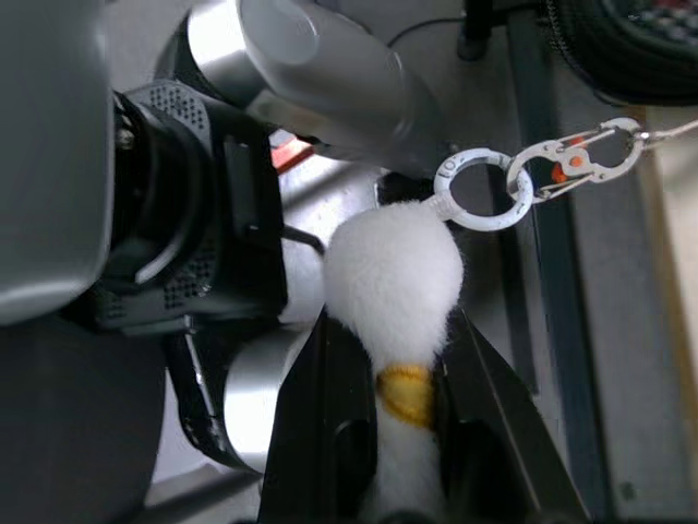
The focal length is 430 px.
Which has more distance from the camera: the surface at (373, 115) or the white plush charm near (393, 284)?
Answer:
The surface at (373, 115) is further.
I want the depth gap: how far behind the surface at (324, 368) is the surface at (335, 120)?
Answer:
Something like 0.246 m.
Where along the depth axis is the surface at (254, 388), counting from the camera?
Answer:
Around 0.231 m.
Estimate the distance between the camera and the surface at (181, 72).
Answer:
Roughly 0.258 m from the viewpoint.
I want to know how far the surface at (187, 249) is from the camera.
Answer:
About 0.172 m.
